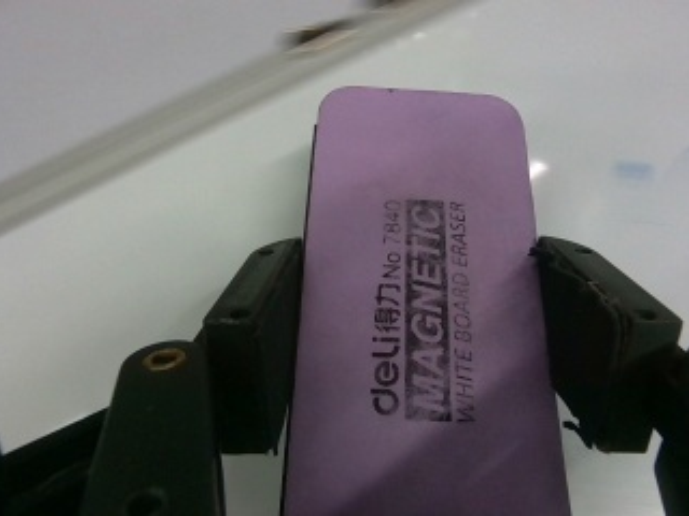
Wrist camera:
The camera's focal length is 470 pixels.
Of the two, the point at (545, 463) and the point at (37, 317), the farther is the point at (37, 317).
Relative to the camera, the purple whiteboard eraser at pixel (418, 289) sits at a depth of 8.5 centimetres.
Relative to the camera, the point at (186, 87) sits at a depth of 17.4 centimetres.
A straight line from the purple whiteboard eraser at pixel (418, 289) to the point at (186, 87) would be 13.3 centimetres long.
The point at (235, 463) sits 10.9 centimetres from the camera.
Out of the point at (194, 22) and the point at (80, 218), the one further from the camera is the point at (194, 22).
